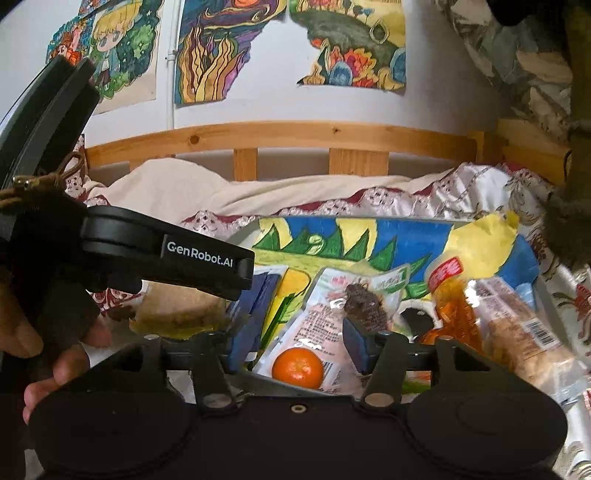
Q: Straight-line distance, pixel (270, 40) to pixel (467, 289), in centimeters?
A: Pixel (467, 289) lies at a distance from pixel (270, 40) of about 60.4 cm.
Q: Work out which of pixel (84, 161) and pixel (298, 376) is closer to the camera.
A: Comparing pixel (84, 161) with pixel (298, 376), the nearer to the camera is pixel (298, 376).
Q: Would you say pixel (233, 120) or pixel (319, 386) is farther from the camera?
A: When pixel (233, 120) and pixel (319, 386) are compared by camera distance, the farther is pixel (233, 120).
Q: Which is closer: pixel (467, 289), pixel (270, 40)?
A: Between pixel (270, 40) and pixel (467, 289), the nearer to the camera turns out to be pixel (467, 289).
